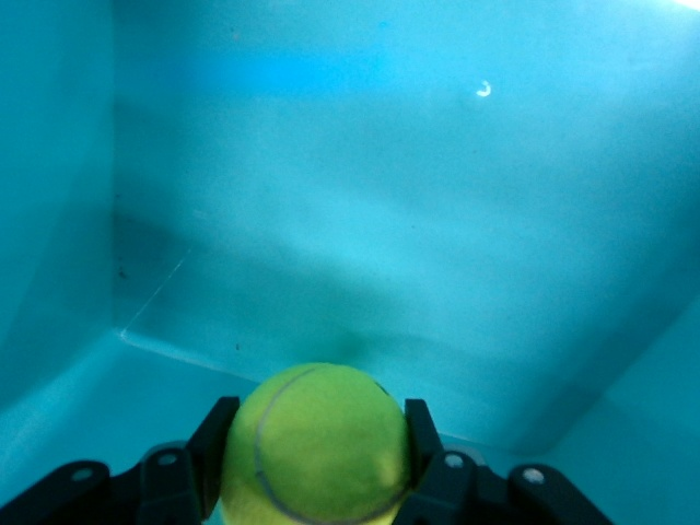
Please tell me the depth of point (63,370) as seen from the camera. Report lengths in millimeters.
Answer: 163 mm
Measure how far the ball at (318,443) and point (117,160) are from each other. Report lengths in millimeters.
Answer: 120 mm
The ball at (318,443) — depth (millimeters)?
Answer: 122 mm
